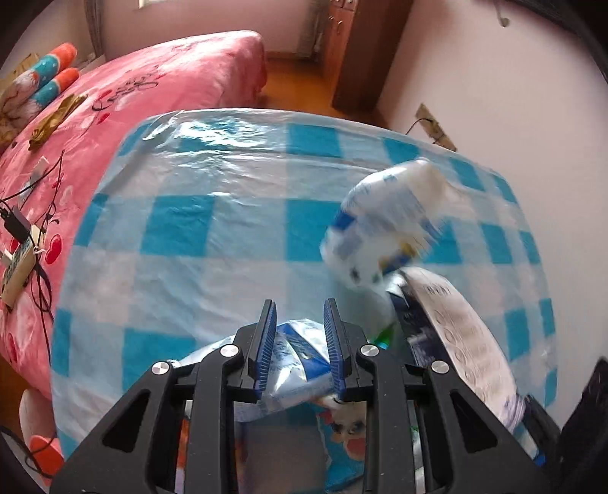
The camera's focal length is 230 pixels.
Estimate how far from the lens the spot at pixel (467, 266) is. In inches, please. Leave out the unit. 7.5
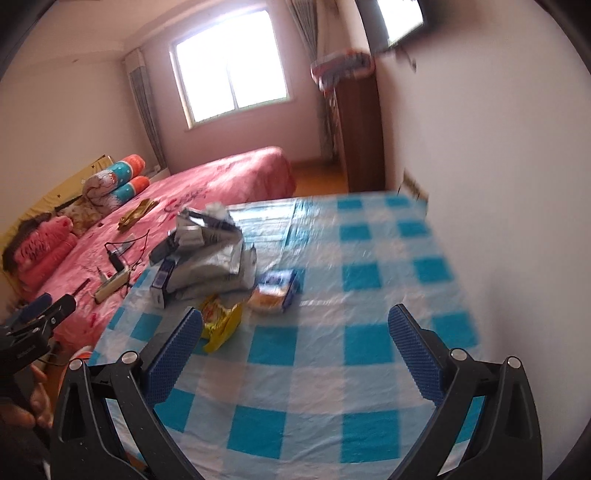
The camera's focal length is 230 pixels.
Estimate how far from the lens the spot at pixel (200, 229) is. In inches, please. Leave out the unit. 14.9
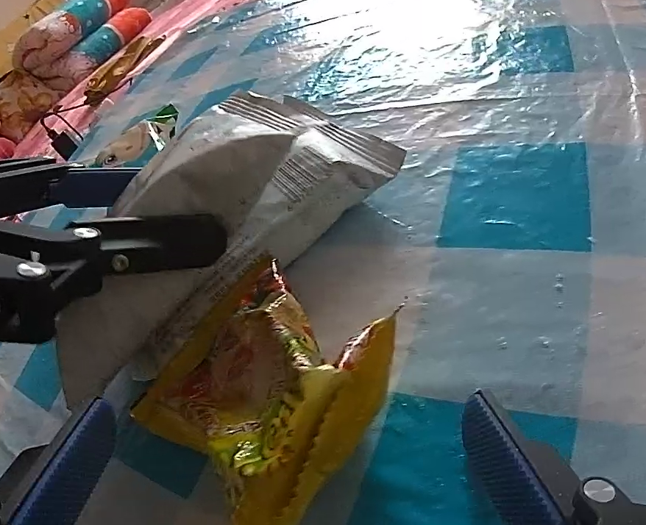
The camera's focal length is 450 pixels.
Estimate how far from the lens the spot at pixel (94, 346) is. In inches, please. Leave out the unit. 5.5
